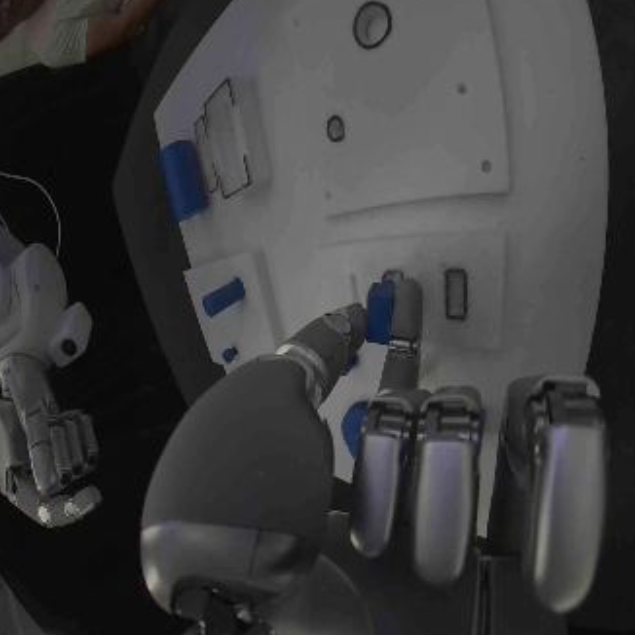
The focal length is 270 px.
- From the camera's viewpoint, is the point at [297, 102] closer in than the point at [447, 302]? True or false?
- false
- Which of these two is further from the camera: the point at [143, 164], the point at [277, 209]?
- the point at [143, 164]
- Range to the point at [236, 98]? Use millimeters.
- 154 mm
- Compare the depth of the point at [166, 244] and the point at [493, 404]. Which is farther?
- the point at [166, 244]
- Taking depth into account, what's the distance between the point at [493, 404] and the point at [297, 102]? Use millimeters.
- 190 mm
